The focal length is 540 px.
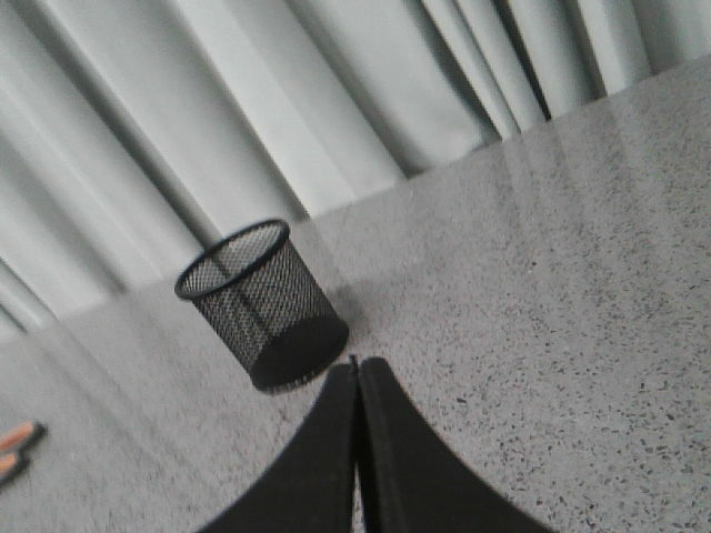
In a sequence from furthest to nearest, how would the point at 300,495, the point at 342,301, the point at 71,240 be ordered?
1. the point at 71,240
2. the point at 342,301
3. the point at 300,495

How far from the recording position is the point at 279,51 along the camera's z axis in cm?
57.2

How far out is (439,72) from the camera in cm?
59.5

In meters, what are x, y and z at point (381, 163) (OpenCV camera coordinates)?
(0.025, -0.106, 0.633)

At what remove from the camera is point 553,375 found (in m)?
0.277

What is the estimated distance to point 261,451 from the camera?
0.336 meters

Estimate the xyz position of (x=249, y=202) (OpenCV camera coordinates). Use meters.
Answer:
(-0.139, -0.066, 0.683)

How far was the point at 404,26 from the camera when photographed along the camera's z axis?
0.575m

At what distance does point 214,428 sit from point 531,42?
455 millimetres

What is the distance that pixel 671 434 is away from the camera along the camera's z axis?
0.734 ft

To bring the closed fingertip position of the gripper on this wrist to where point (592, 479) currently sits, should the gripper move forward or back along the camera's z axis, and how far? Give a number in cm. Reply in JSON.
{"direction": "forward", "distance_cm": 10.6}

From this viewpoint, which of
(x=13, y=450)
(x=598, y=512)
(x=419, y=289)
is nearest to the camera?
(x=598, y=512)

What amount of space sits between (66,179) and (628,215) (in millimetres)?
672

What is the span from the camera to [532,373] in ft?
0.935

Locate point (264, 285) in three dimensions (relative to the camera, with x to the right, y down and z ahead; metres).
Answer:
(-0.060, 0.019, 0.342)

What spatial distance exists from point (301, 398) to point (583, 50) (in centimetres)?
44.0

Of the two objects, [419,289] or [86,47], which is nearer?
[419,289]

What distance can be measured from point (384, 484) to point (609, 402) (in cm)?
21.5

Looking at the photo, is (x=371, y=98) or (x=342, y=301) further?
(x=371, y=98)

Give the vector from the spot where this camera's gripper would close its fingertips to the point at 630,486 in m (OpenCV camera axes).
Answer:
(0.105, 0.059, 0.097)

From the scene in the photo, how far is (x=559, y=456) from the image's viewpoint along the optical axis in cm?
23.9

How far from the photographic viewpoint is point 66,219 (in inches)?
29.71

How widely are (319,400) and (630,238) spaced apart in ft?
0.998

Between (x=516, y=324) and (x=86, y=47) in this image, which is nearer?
(x=516, y=324)

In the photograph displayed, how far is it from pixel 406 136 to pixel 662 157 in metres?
0.302

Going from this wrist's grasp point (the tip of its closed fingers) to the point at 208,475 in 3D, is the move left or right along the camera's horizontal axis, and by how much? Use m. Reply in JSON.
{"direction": "left", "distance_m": 0.095}

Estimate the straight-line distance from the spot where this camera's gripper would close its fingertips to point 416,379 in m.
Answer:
0.213
